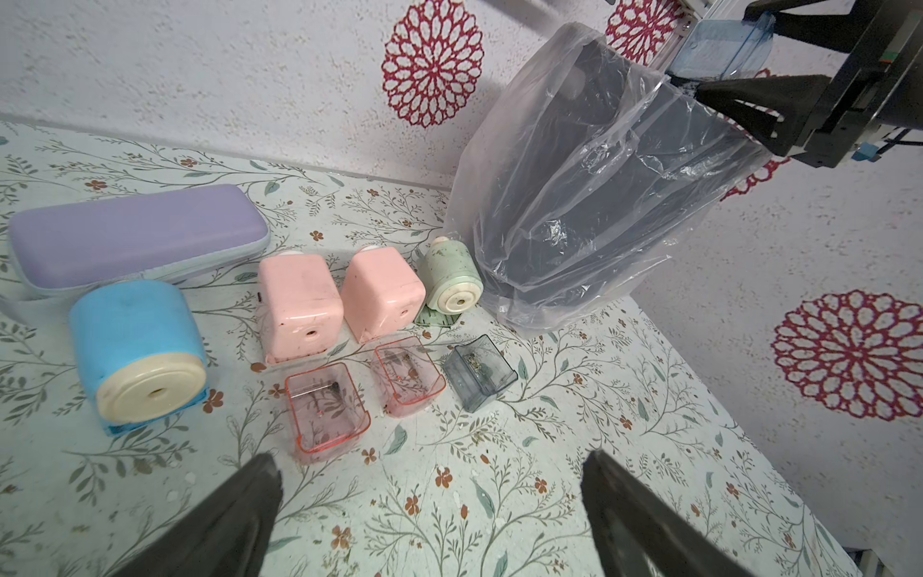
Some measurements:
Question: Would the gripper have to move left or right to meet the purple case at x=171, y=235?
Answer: left

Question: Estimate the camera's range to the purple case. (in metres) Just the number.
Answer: 0.269

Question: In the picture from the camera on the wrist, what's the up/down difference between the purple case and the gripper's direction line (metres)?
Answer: 0.002 up

